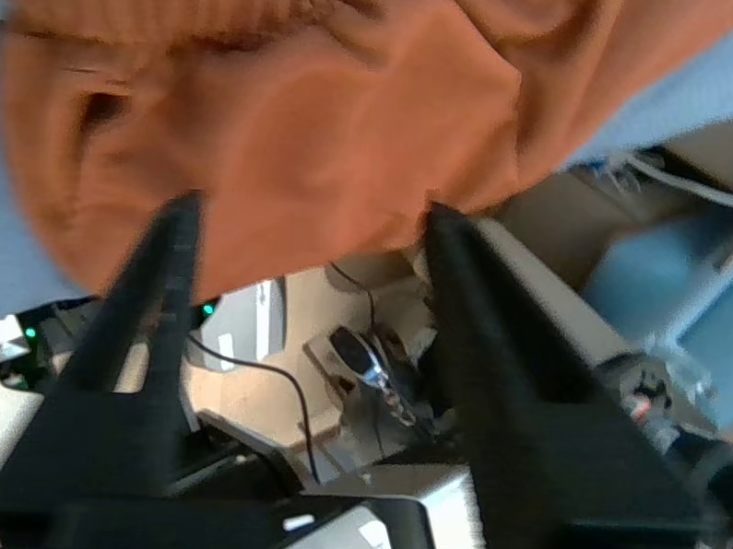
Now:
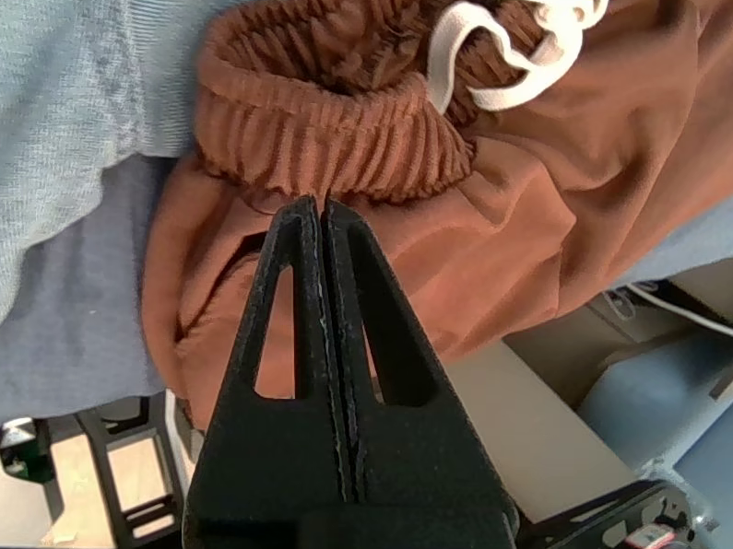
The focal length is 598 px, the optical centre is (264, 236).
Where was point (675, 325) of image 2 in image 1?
[679, 200]
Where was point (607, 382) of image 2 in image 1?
[609, 262]
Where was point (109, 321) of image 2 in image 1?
out of view
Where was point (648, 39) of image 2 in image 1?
out of view
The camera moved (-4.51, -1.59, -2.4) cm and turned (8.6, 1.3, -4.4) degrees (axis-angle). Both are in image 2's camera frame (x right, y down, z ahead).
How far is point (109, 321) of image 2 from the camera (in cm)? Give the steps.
Match in image 1: out of view, so can't triangulate
Estimated depth ≈ 23.8 cm
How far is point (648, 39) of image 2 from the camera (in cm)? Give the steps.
Match in image 1: out of view, so can't triangulate
Estimated depth ≈ 21.7 cm
